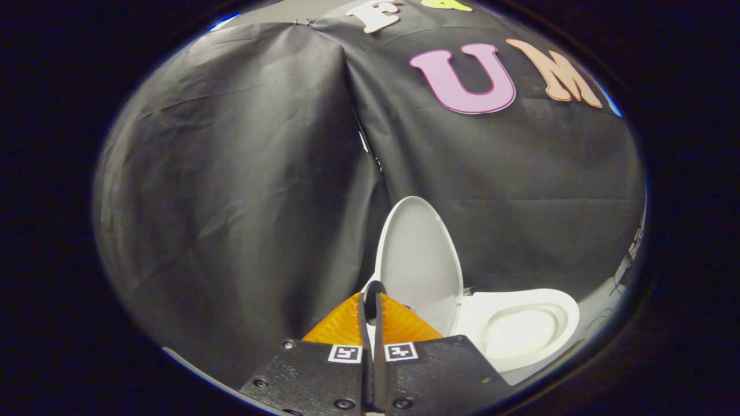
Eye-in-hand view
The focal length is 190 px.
Q: If I'm looking through this camera, how far away is the spot at pixel (x=346, y=159)?
A: 53.8 cm
Q: How much farther from the camera is the spot at pixel (x=367, y=120) than the black cloth wall near (x=231, y=202)?
A: 27.7 cm
Q: What distance separates the black cloth wall near (x=231, y=202) from the spot at pixel (x=251, y=275)?
A: 18.0 cm
